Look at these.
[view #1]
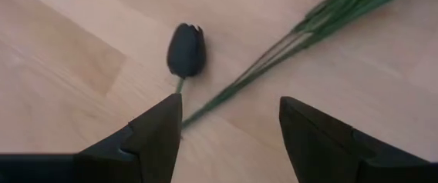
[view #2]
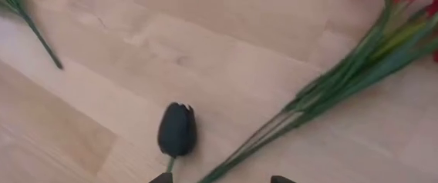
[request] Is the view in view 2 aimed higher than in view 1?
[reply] Yes
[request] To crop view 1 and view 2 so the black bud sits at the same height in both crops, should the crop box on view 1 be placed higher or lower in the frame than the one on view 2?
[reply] Higher
